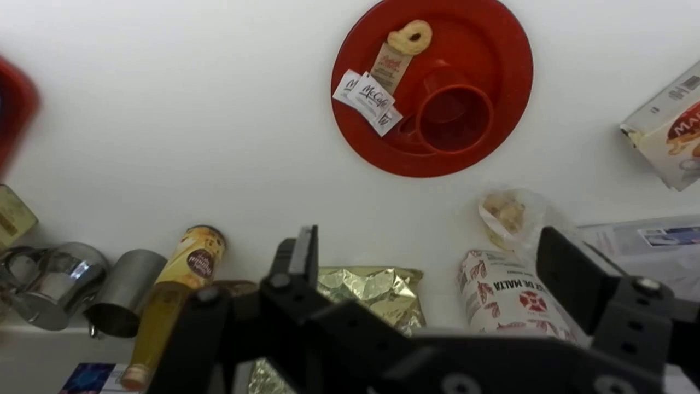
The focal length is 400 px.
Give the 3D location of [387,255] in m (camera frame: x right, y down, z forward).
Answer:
(0.067, 0.107, 0.738)

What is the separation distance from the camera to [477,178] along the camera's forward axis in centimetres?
63.0

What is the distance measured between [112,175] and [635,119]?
79.7 cm

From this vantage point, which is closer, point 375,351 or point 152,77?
point 375,351

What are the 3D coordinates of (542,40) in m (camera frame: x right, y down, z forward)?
(0.242, -0.199, 0.507)

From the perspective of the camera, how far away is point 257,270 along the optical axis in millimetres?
778

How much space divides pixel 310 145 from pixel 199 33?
0.21 metres

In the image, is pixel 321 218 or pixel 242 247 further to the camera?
pixel 242 247

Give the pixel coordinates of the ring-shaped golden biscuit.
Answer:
(402, 40)

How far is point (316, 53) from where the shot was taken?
529mm

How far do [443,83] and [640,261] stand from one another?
1.378 feet

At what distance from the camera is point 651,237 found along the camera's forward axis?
2.058ft

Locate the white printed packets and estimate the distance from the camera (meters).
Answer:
(372, 97), 0.548 meters

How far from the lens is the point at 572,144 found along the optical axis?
589 mm

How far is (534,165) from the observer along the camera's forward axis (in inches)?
24.11

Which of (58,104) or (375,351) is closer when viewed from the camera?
(375,351)

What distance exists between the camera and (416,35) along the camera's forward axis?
495 millimetres

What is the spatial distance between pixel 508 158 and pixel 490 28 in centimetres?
20.2

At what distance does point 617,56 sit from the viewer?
0.51m
